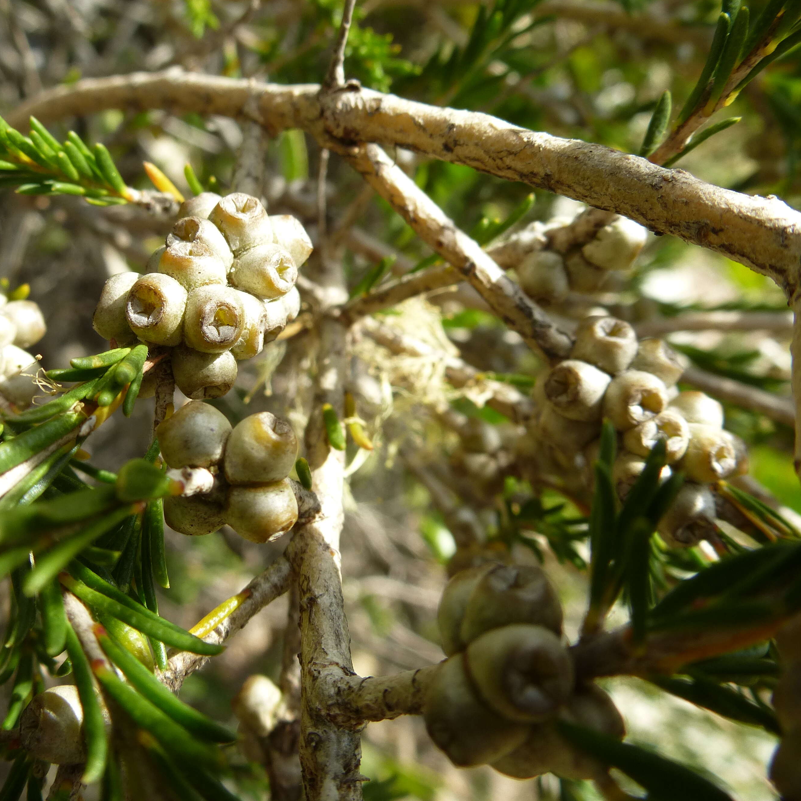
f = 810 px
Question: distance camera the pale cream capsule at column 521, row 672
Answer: Looking through the camera, the pale cream capsule at column 521, row 672 is about 36 millimeters away.

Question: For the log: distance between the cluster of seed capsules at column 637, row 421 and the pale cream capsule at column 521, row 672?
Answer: Measured point to point, the cluster of seed capsules at column 637, row 421 and the pale cream capsule at column 521, row 672 are 21 millimeters apart.

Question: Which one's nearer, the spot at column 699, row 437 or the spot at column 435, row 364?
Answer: Of the spot at column 699, row 437 and the spot at column 435, row 364, the camera is closer to the spot at column 699, row 437.

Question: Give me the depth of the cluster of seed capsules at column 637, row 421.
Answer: The camera depth at the cluster of seed capsules at column 637, row 421 is 51 millimeters.

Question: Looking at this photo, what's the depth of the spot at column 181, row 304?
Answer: The spot at column 181, row 304 sits 46 millimeters from the camera.

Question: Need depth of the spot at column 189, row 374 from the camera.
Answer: The photo places the spot at column 189, row 374 at a depth of 48 millimeters.

